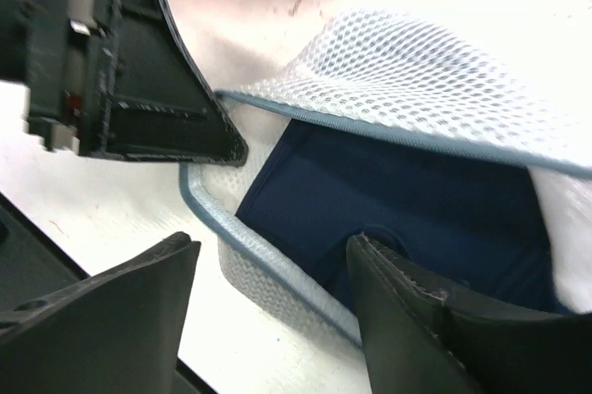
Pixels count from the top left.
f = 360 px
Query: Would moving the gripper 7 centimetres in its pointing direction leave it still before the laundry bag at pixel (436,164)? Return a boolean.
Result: False
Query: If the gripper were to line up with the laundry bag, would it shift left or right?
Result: right
